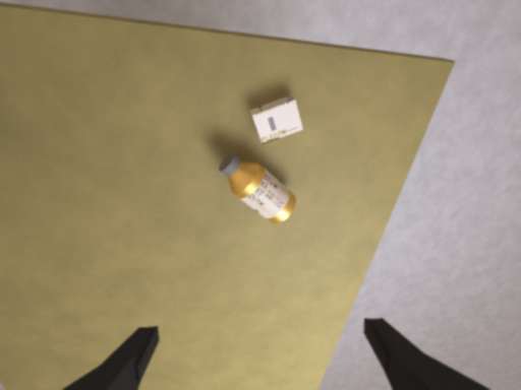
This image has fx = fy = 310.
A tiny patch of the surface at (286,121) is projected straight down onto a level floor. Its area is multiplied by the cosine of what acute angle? 0°.
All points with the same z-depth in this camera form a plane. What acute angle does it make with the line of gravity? 57°.
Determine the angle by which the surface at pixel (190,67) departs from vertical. 90°.
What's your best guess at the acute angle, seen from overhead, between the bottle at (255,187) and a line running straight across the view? 46°.
